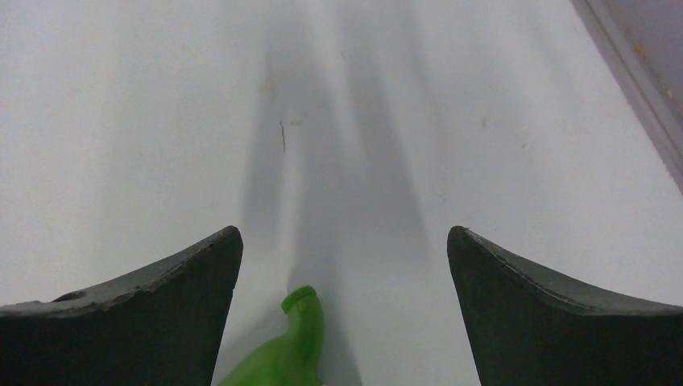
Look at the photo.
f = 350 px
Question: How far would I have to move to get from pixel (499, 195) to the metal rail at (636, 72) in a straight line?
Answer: 162mm

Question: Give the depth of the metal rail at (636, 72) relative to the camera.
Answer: 264mm

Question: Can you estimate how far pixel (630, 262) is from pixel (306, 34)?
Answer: 279mm

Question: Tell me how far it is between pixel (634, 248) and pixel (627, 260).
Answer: 10mm

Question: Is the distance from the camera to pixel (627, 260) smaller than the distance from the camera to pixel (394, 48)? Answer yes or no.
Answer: Yes

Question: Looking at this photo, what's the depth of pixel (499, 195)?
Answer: 222mm

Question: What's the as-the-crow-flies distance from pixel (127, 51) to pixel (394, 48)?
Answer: 221mm

